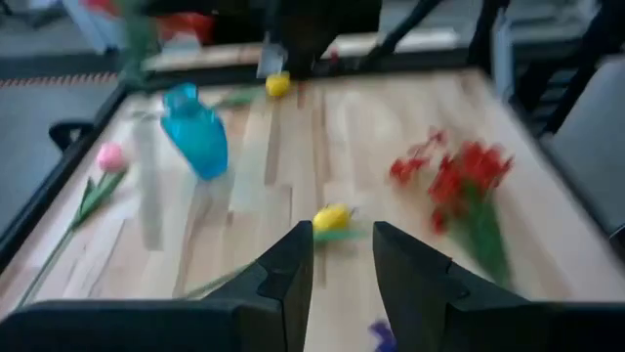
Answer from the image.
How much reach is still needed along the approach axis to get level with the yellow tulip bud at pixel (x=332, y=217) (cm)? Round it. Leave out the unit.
24
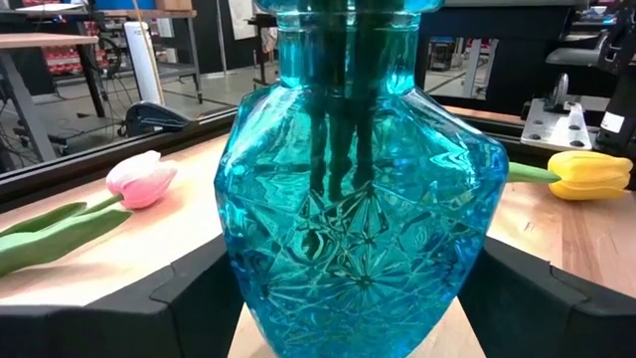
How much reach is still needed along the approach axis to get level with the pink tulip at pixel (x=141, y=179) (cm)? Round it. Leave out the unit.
10
